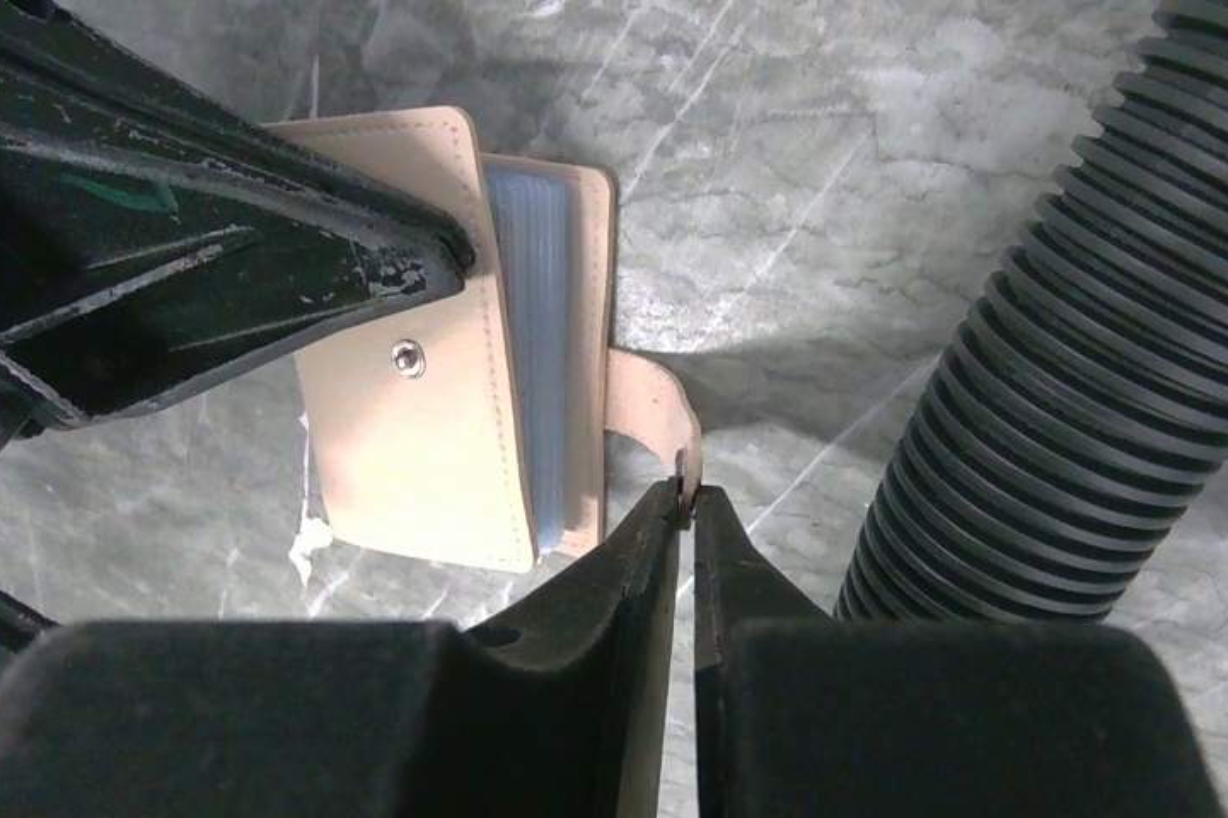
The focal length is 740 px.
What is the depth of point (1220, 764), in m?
0.17
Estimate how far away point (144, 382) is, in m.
0.15
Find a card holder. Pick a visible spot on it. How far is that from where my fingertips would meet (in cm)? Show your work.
Where the fingertips would meet: pixel (685, 499), depth ~ 14.9 cm
Card holder: pixel (417, 418), depth ~ 17.1 cm
Ahead = object depth - fingertip depth = 17.1 - 14.9 = 2.2 cm
Right of the fingertips ~ -6.3 cm
Down from the fingertips ~ -1.6 cm
Distance = sqrt(ahead**2 + right**2 + down**2) = sqrt(2.2**2 + (-6.3)**2 + (-1.6)**2) = 6.9 cm
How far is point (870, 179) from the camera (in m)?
0.15
